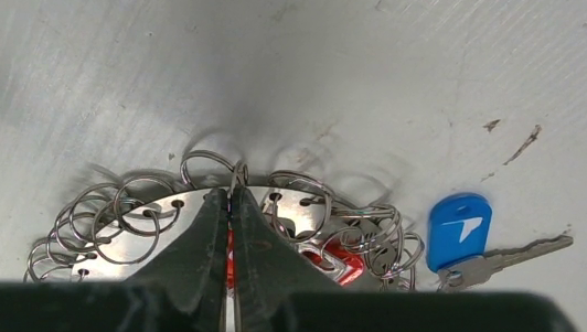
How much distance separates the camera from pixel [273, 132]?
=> 15.2 centimetres from the camera.
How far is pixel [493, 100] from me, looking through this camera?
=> It's roughly 15.2 centimetres from the lens.
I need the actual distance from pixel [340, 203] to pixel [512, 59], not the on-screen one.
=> 7.2 centimetres or so.
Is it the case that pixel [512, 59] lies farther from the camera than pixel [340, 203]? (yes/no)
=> no
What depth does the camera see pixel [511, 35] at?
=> Estimated at 13.7 centimetres.
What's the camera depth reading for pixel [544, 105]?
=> Approximately 15.5 centimetres.
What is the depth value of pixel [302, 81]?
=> I'd estimate 14.0 centimetres.
